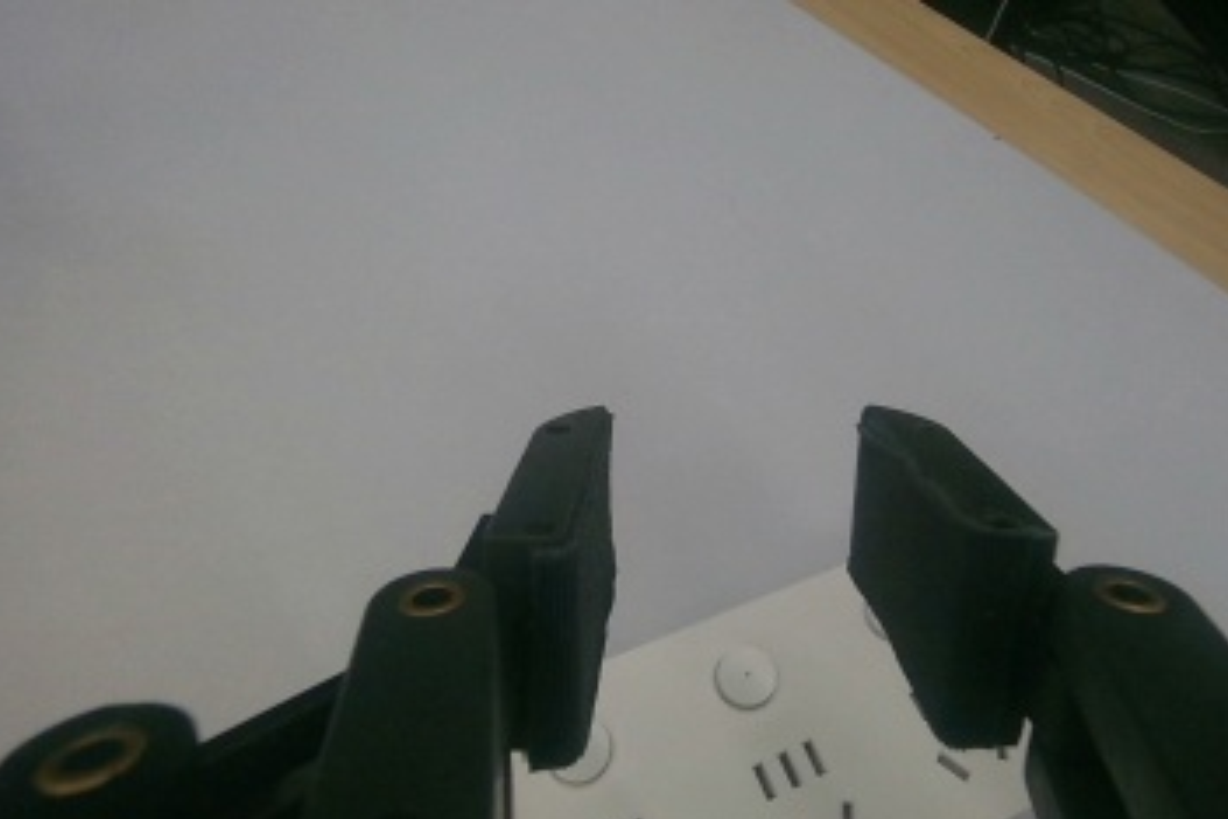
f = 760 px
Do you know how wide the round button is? 1.5 cm
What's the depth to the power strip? 17.5 cm
